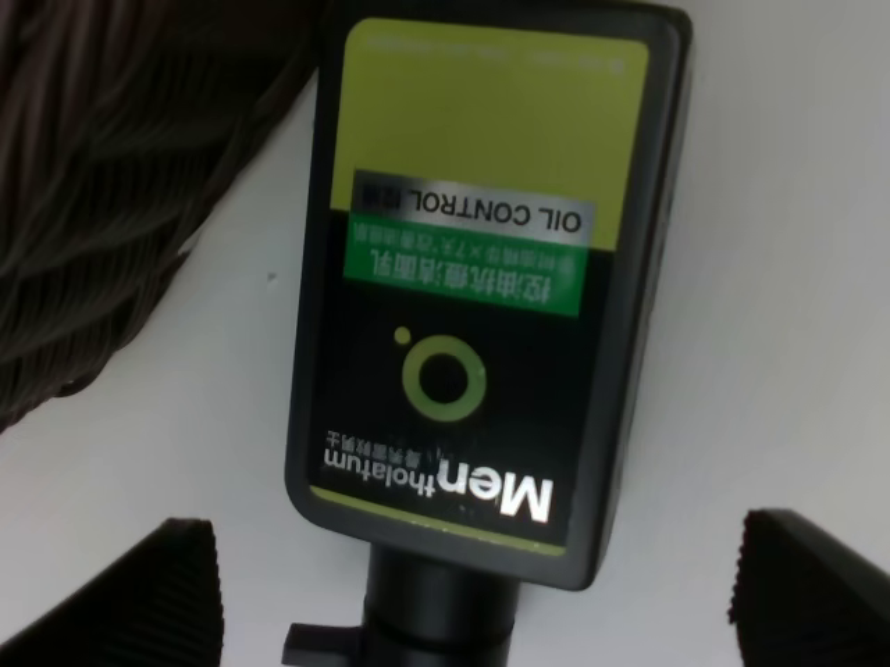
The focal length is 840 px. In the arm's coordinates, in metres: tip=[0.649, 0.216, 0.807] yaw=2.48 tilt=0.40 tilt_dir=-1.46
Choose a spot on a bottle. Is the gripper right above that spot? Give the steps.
Bottle: at (487, 280)
Where the gripper would land: (513, 489)
Gap right in the picture ≈ -0.004 m
Gap up in the picture ≈ 0.038 m
Picture right, in the arm's axes = (cos(yaw), sin(yaw)) = (cos(2.48), sin(2.48)) = (-0.789, 0.614)
Picture up, in the arm's axes = (-sin(yaw), cos(yaw)) = (-0.614, -0.789)
Move = gap right · picture right + gap up · picture up = -0.004 · (-0.789, 0.614) + 0.038 · (-0.614, -0.789) = (-0.020, -0.032) m
Goal = tip + move = (0.649, 0.216) + (-0.020, -0.032) = (0.629, 0.184) m
Distance to move = √((-0.020)² + (-0.032)²) = 0.038 m
Lined up (within 0.02 m)? 0.038 ≥ 0.02, so no
